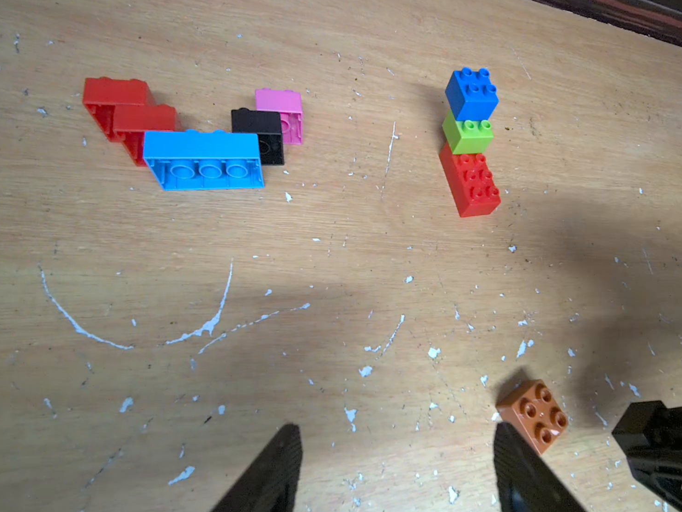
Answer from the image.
Question: which of pixel (212,385) and pixel (643,250) does the camera see from farther away
Answer: pixel (643,250)

Question: which of pixel (524,405) and pixel (328,40) does the camera see from farther away
Answer: pixel (328,40)

Question: which of pixel (247,412) and pixel (21,67) does the camera see from farther away
Answer: pixel (21,67)

Question: So how far away from us is pixel (593,216) in this picture?
Answer: 27.9 cm

Question: distance from pixel (524,405) to pixel (643,250)?
Answer: 22.9 cm

Question: Can you measure pixel (328,40) to pixel (212,385)?
Answer: 30.1 cm

